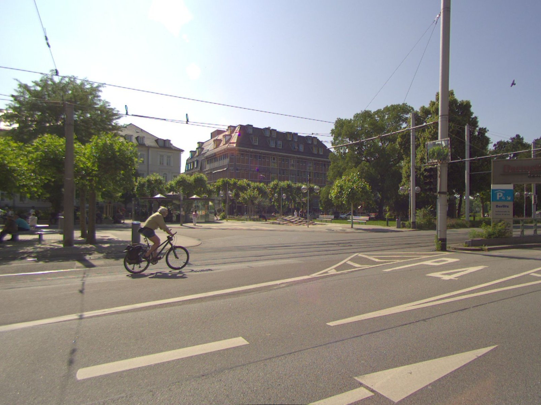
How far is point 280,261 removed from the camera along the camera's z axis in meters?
10.6

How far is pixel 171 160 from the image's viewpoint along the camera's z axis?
72.2 metres

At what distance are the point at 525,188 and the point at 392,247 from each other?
48622 millimetres

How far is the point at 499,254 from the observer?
38.1 ft

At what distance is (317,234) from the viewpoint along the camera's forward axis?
2226 centimetres

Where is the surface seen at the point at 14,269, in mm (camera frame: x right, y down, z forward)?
(-7343, 1840, 9684)

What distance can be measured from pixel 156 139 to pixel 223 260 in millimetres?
65312

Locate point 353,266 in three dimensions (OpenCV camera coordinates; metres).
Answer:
(2.37, 1.74, 9.37)

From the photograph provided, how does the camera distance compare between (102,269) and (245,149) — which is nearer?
(102,269)

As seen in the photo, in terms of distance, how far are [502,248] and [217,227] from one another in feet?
75.5

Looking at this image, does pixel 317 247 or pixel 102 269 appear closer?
pixel 102 269

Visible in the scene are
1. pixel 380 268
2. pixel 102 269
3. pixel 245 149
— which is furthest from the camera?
pixel 245 149

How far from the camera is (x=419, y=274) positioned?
26.4 ft

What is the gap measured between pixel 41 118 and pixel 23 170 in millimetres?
24050

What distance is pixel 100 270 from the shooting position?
9616 millimetres

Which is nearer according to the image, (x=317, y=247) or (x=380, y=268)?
(x=380, y=268)

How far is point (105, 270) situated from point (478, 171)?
39051mm

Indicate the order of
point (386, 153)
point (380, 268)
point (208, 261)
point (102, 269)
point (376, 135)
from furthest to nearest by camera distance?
1. point (386, 153)
2. point (376, 135)
3. point (208, 261)
4. point (102, 269)
5. point (380, 268)

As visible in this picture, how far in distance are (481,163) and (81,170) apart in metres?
38.0

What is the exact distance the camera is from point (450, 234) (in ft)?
69.0

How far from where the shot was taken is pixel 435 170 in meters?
13.6

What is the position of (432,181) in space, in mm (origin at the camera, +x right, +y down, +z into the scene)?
(6654, -844, 13501)

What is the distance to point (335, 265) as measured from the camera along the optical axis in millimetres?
9311
